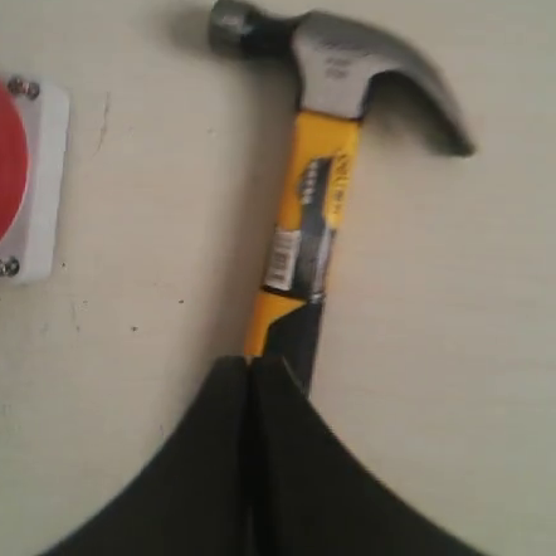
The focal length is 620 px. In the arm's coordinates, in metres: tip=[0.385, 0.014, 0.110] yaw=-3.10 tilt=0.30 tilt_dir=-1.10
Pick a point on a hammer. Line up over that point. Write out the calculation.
Hammer: at (337, 55)
Where the gripper would land: (280, 297)
Offset right in the picture ≈ 0.019 m
Offset up in the picture ≈ 0.089 m
Picture right, in the arm's axes = (cos(yaw), sin(yaw)) = (cos(-3.10), sin(-3.10)) = (-0.999, -0.042)
Picture up, in the arm's axes = (-sin(yaw), cos(yaw)) = (0.042, -0.999)
Move = offset right × picture right + offset up × picture up = 0.019 × (-0.999, -0.042) + 0.089 × (0.042, -0.999) = (-0.015, -0.090) m
Goal = tip + move = (0.385, 0.014) + (-0.015, -0.090) = (0.370, -0.076) m
Length of the move = √((-0.015)² + (-0.090)²) = 0.091 m
Lined up already (within 0.02 m)? 0.091 ≥ 0.02, so no
